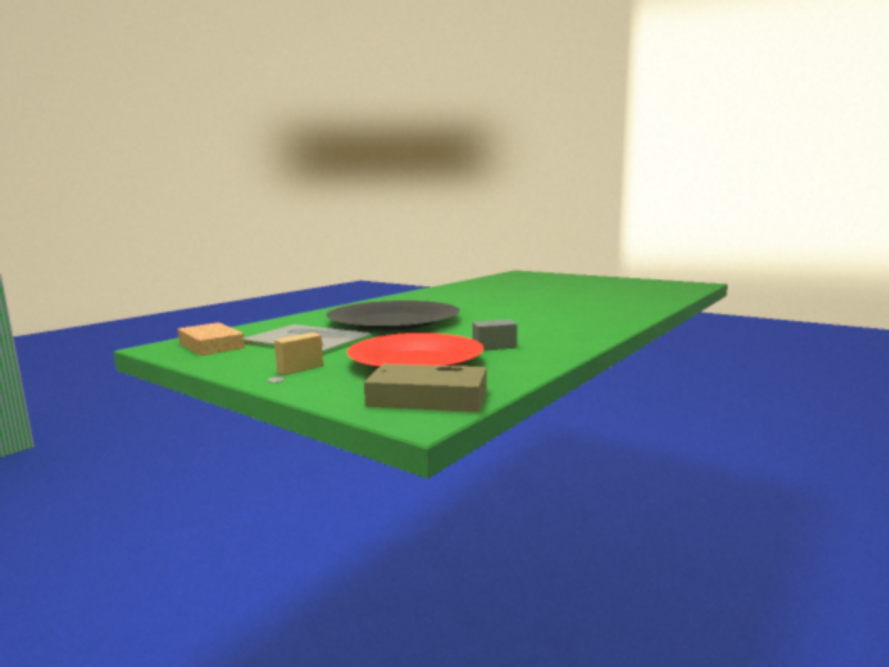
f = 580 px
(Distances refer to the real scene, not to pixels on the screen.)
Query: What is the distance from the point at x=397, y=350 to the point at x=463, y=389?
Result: 22.9 cm
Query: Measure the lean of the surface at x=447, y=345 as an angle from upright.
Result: 67°
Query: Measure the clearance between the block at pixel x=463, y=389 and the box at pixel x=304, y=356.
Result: 11.6 cm
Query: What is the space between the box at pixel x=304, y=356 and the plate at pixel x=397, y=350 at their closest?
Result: 3.0 cm
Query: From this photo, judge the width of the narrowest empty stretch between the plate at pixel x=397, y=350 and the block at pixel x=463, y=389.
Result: 1.0 cm
